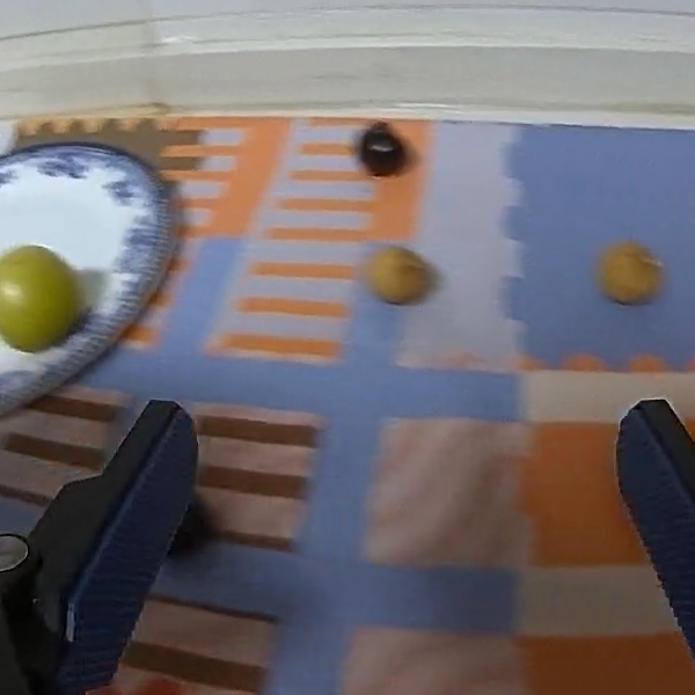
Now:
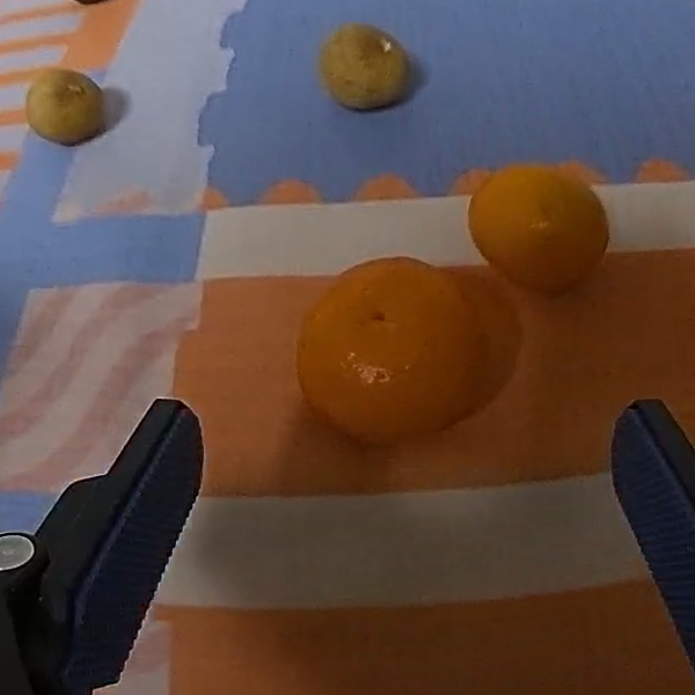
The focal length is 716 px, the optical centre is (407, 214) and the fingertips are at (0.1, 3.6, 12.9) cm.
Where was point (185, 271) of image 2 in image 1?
[515, 415]
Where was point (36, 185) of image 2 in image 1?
[374, 335]
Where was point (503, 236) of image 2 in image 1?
out of view
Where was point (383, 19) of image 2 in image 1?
[632, 229]
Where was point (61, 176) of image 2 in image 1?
[396, 330]
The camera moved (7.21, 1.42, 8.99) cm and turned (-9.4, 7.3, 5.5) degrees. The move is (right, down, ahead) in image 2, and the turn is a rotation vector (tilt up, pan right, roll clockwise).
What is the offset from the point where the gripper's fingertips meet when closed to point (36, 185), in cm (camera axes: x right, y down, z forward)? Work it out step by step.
In image 1: (374, 335)
Lens distortion: too large to triangulate
Depth by eye ≈ 21.4 cm
Right of the camera ≈ -12.3 cm
Down from the camera ≈ -0.9 cm
Offset = (right, down, depth) − fingertips = (-12.3, -0.9, 21.4) − (0.1, 3.6, 12.9) = (-12.4, -4.5, 8.5) cm
Between the fingers? no
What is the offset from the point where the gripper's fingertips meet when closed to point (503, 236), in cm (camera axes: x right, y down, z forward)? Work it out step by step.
In image 1: out of view, so can't triangulate
Depth by eye ≈ 16.8 cm
Right of the camera = (x − centre x) × depth / focal length = (503 − 407) × 16.8 / 716 = 2.3 cm
Down from the camera = (y − centre y) × depth / focal length = (236 − 214) × 16.8 / 716 = 0.5 cm
Offset = (right, down, depth) − fingertips = (2.3, 0.5, 16.8) − (0.1, 3.6, 12.9) = (2.2, -3.1, 3.9) cm
Between the fingers? no
